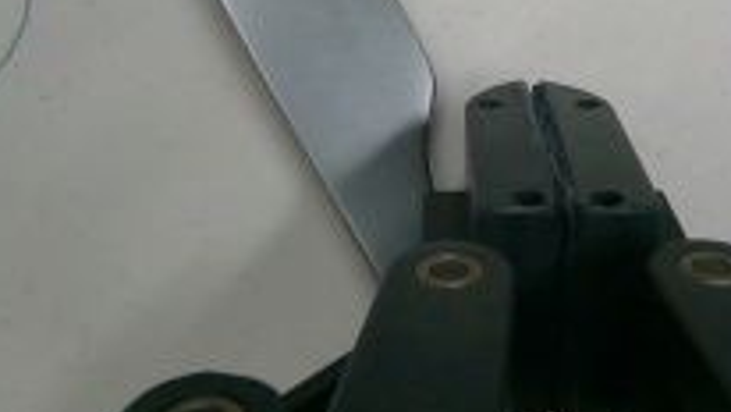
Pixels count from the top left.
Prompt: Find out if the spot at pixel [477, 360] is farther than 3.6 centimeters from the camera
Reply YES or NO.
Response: YES

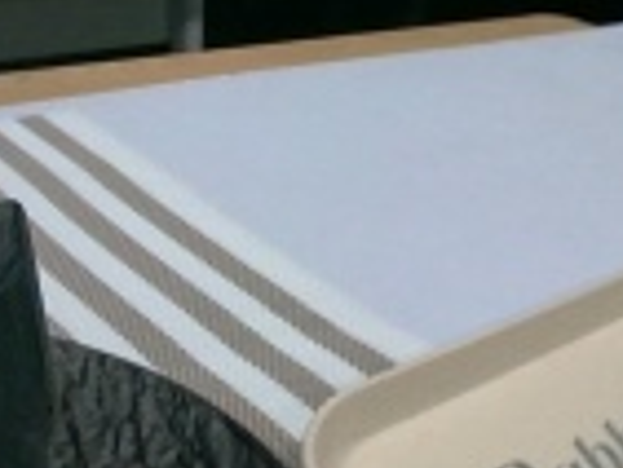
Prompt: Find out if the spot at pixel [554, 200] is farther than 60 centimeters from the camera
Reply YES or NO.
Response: NO

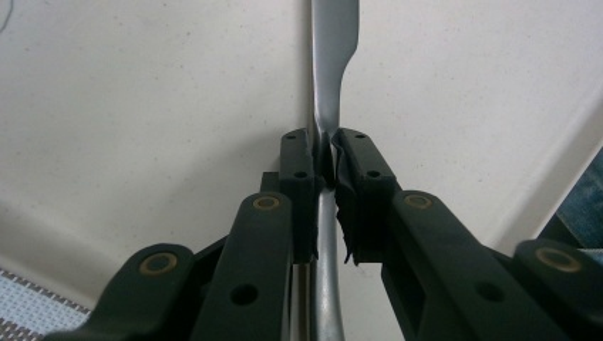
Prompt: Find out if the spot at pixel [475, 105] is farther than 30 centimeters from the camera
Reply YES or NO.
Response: NO

